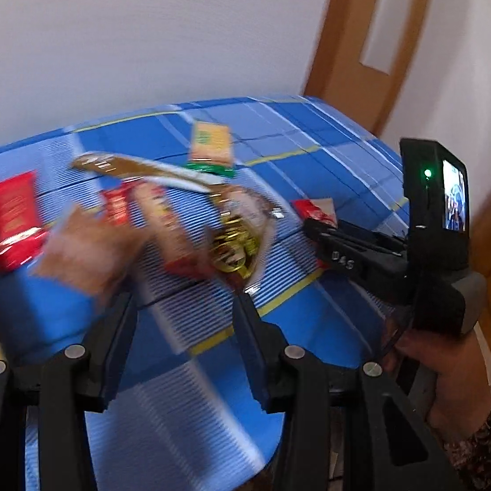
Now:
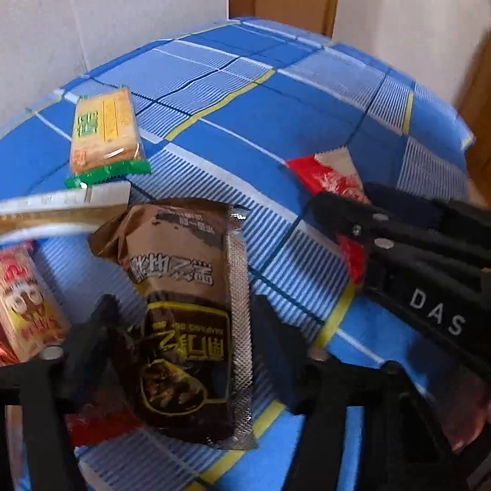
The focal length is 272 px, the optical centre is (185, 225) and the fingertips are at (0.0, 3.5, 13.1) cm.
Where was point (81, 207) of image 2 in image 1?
[201, 179]
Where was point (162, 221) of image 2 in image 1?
[246, 193]
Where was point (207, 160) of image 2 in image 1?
[266, 183]
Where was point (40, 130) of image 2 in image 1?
[164, 127]
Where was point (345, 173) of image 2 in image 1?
[327, 212]
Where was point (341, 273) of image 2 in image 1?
[314, 263]
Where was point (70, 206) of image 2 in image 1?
[190, 176]
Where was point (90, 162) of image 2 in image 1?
[203, 159]
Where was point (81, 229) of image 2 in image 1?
[197, 189]
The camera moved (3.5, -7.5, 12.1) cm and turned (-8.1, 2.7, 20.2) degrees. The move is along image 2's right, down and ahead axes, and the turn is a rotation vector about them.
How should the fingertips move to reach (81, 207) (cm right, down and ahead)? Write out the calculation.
Same point in image 1: (201, 179)
Lens distortion: small
With the camera's turn undone = (201, 179) rotated by (8.1, -2.7, -20.2) degrees = (164, 138)
Parallax in x = 164 − 81 = 83 px
Pixels from centre = 164 − 185 = -21 px
Depth = (focal length × move right − pixels from centre × move ahead) ÷ parallax = (272 × 3.5 − (-21) × 12.1) ÷ 83 = (952 − (-254.1)) ÷ 83 = 1206.1 ÷ 83 = 14.5 cm
Right of the camera ≈ -5.9 cm
Down from the camera ≈ -1.0 cm
From the fingertips = (right, down, depth) − fingertips = (-5.9, -1.0, 14.5) − (0.0, 3.5, 13.1) = (-5.9, -4.5, 1.4) cm
Between the fingers? no
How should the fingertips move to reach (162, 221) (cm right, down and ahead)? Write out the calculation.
Same point in image 1: (246, 193)
Lens distortion: small
With the camera's turn undone = (246, 193) rotated by (8.1, -2.7, -20.2) degrees = (213, 137)
Parallax in y = 137 − 221 = -84 px
Pixels from centre = 137 − 225 = -88 px
Depth = (focal length × move down − pixels from centre × move ahead) ÷ parallax = (272 × (-7.5) − (-88) × 12.1) ÷ (-84) = (-2040 − (-1064.8)) ÷ (-84) = -975.2 ÷ (-84) = 11.6 cm
Right of the camera = (x − centre x) × depth ÷ focal length = (162 − 185) × 11.6 ÷ 272 = -1.0 cm
Down from the camera = (y − centre y) × depth ÷ focal length = (221 − 225) × 11.6 ÷ 272 = -0.2 cm
From the fingertips = (right, down, depth) − fingertips = (-1.0, -0.2, 11.6) − (0.0, 3.5, 13.1) = (-1.0, -3.7, -1.5) cm
Between the fingers? no
